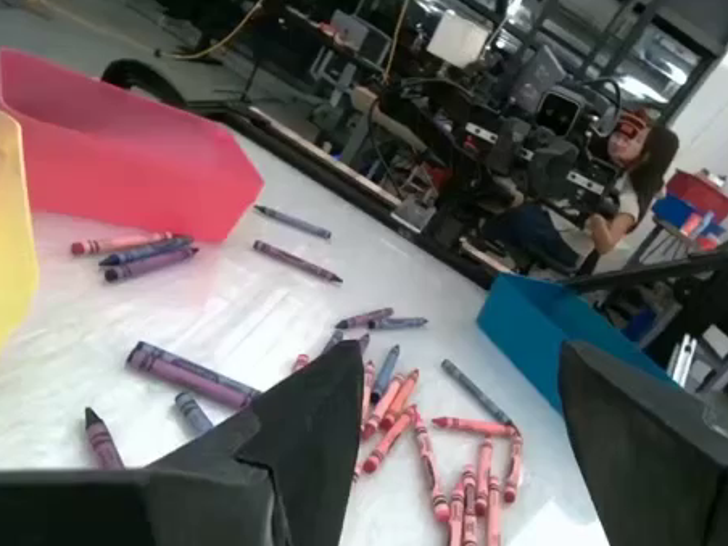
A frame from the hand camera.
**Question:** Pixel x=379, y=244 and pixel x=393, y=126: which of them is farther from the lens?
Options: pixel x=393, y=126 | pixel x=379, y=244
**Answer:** pixel x=393, y=126

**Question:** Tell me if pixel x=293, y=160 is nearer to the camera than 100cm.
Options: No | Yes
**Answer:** Yes

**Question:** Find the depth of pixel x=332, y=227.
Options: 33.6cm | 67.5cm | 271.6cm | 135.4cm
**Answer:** 67.5cm

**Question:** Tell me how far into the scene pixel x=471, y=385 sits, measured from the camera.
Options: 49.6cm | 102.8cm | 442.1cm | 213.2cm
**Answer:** 49.6cm

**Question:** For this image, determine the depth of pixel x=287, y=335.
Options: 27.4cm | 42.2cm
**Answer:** 42.2cm

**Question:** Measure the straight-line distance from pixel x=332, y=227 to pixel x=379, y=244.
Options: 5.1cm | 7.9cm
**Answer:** 7.9cm

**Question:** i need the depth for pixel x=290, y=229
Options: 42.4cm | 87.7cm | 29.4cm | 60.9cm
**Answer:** 60.9cm

